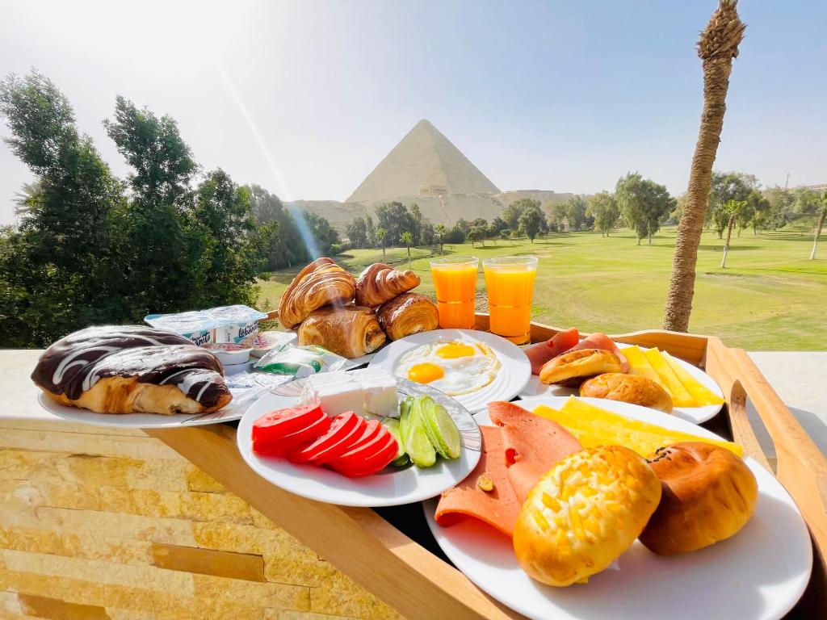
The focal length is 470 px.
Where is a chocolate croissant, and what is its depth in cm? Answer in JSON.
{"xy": [132, 373], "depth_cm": 39.6}
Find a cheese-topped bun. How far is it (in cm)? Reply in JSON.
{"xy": [585, 513], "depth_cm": 25.3}
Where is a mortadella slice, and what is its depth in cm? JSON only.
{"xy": [479, 498], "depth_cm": 30.0}
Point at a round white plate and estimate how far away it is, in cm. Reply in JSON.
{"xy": [367, 485], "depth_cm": 32.0}
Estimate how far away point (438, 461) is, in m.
0.341
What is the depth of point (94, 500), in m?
0.546
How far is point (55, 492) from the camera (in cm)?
55.3
